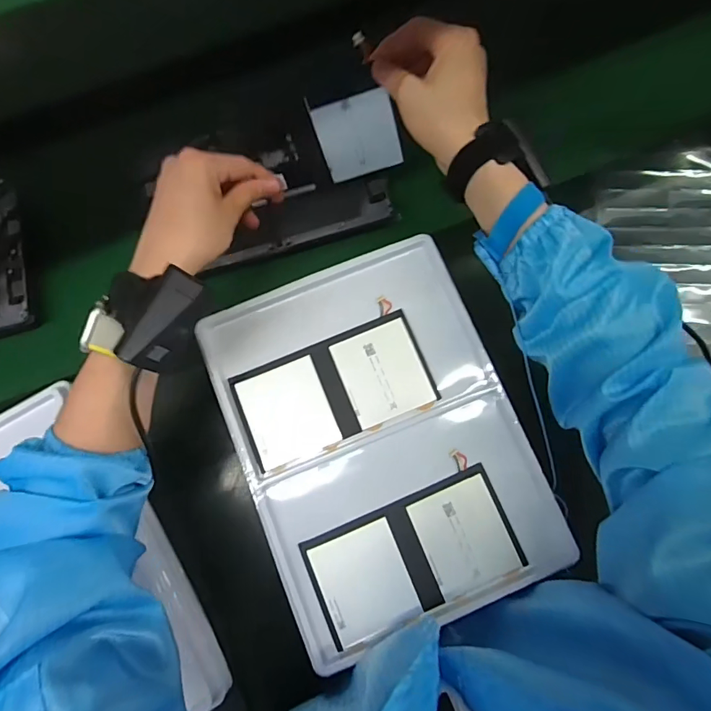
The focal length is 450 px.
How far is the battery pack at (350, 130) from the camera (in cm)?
42.6
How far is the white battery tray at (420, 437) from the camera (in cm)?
40.8
